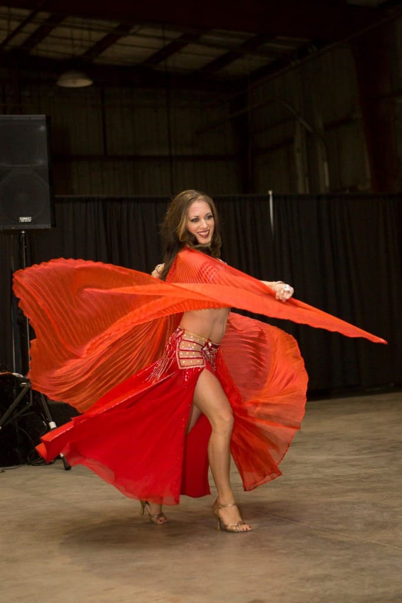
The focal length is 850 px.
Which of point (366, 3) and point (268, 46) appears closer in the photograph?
point (366, 3)

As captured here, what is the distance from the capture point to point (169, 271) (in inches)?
127

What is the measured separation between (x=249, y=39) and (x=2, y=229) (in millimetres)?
7893

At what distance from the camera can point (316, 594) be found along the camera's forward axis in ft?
7.67

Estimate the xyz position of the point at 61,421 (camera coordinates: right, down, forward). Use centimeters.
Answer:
(-110, 95, 667)

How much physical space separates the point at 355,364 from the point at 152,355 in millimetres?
5184

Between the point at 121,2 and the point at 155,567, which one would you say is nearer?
the point at 155,567

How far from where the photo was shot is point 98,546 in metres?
3.04

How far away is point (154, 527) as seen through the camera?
10.8 feet

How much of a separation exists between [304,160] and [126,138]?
323cm

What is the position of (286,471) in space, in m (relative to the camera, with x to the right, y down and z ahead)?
(0.45, 0.90, 4.47)

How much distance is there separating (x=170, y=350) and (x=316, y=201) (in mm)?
5424

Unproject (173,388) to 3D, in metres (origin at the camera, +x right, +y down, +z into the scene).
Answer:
(-0.10, 0.32, 3.11)

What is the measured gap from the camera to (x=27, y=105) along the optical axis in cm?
1295

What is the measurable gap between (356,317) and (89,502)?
4.86m

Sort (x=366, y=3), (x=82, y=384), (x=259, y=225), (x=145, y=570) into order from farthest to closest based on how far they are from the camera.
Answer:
(x=366, y=3) → (x=259, y=225) → (x=82, y=384) → (x=145, y=570)

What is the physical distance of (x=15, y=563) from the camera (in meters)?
2.89

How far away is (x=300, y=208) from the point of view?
27.0 ft

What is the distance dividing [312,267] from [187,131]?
21.1 ft

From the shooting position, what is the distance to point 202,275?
3.06 m

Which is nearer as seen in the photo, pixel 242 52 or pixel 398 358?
pixel 398 358

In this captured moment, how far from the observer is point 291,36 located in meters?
9.73

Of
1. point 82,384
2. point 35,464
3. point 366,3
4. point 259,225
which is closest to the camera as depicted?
point 82,384
